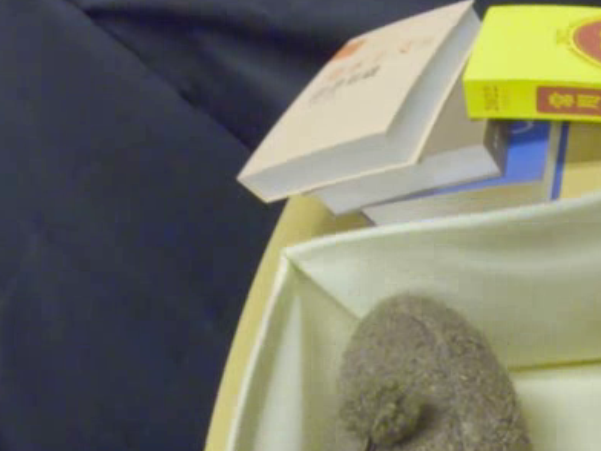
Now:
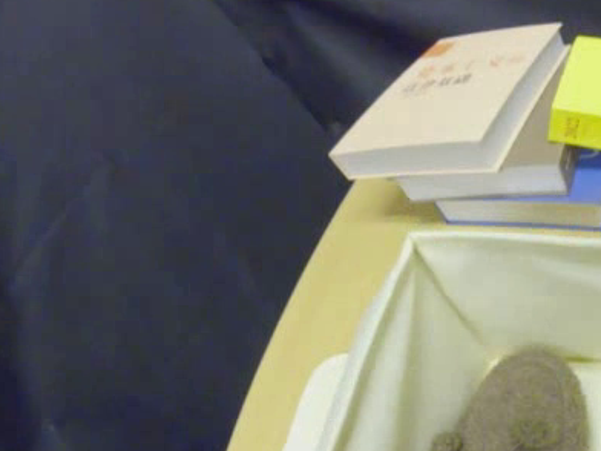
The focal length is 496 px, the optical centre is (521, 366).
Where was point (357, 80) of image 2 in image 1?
[279, 99]
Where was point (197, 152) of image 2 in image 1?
[131, 200]
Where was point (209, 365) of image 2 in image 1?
[186, 417]
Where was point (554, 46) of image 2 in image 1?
[466, 23]
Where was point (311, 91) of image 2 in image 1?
[238, 119]
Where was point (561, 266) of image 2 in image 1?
[475, 251]
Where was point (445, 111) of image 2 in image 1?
[353, 108]
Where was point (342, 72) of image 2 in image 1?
[265, 94]
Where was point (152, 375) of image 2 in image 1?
[130, 435]
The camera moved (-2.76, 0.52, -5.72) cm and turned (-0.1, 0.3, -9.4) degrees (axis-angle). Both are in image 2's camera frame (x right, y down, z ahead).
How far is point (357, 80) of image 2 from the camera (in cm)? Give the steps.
Match in image 1: (279, 99)
Lens distortion: too large to triangulate
Estimated depth: about 68.5 cm
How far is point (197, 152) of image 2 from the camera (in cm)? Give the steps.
Match in image 1: (131, 200)
Lens distortion: too large to triangulate
Estimated depth: about 58.6 cm
